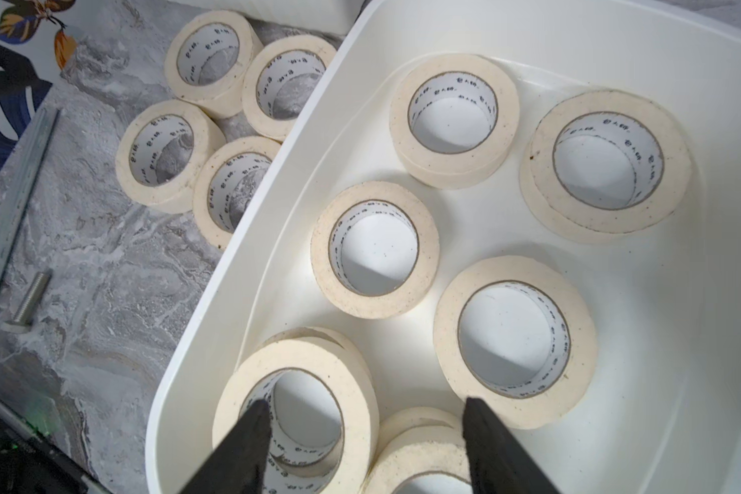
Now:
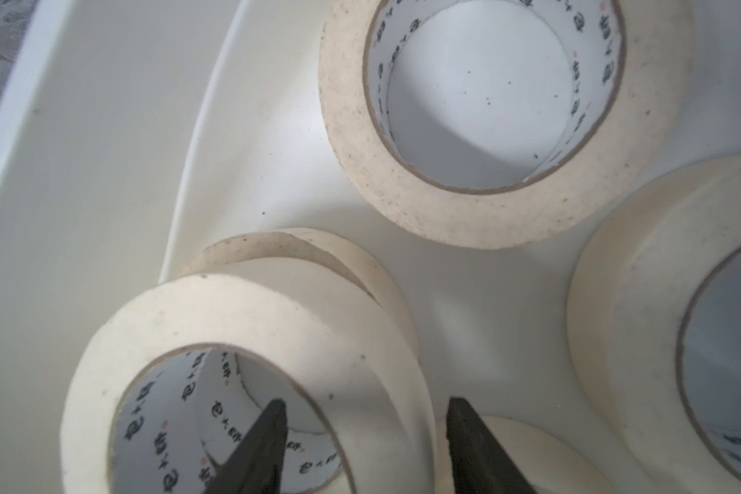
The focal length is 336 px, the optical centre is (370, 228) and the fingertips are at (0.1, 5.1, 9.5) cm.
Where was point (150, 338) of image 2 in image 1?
[255, 373]
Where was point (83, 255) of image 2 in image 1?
[212, 351]
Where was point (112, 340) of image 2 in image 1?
[238, 378]
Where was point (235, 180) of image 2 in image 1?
[271, 308]
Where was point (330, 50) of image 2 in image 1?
[314, 248]
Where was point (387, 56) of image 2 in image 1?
[338, 243]
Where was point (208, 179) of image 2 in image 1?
[261, 309]
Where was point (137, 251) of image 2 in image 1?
[230, 349]
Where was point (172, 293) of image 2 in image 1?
[264, 352]
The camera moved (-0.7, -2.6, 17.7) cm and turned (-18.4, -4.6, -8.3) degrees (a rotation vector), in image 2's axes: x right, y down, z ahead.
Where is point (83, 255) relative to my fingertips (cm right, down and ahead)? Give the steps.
Same point in image 1: (212, 351)
Lens distortion: small
Without the rotation = (212, 351) rotated by (18.4, 4.6, 8.3) degrees = (244, 216)
Shift in x = 244 - 83 = 161 px
Pixels from centre = 244 - 370 = -126 px
Depth = (focal length * move right - pixels from centre * move ahead) / shift = (336 * (-0.7) - (-126) * 17.7) / 161 = (-235.2 - (-2230.2)) / 161 = 1995 / 161 = 12.4 cm
Right of the camera = (x - centre x) * depth / focal length = (83 - 370) * 12.4 / 336 = -10.6 cm
Down from the camera = (y - centre y) * depth / focal length = (255 - 228) * 12.4 / 336 = 1.0 cm
Offset = (right, down, depth) - fingertips = (-10.6, 1.0, 12.4) - (0.1, 5.1, 9.5) = (-10.7, -4.1, 2.9) cm
Would closing now pinch that exact spot? no
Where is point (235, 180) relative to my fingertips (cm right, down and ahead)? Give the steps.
Same point in image 1: (271, 308)
Lens distortion: small
Without the rotation = (271, 308) rotated by (18.4, 4.6, 8.3) degrees = (299, 186)
Shift in x = 299 - 235 = 64 px
Pixels from centre = 299 - 370 = -71 px
Depth = (focal length * move right - pixels from centre * move ahead) / shift = (336 * (-0.7) - (-71) * 17.7) / 64 = (-235.2 - (-1256.7)) / 64 = 1021.5 / 64 = 16.0 cm
Right of the camera ~ -6.4 cm
Down from the camera ~ -2.1 cm
Offset = (right, down, depth) - fingertips = (-6.4, -2.1, 16.0) - (0.1, 5.1, 9.5) = (-6.5, -7.2, 6.5) cm
Would closing now pinch that exact spot? no
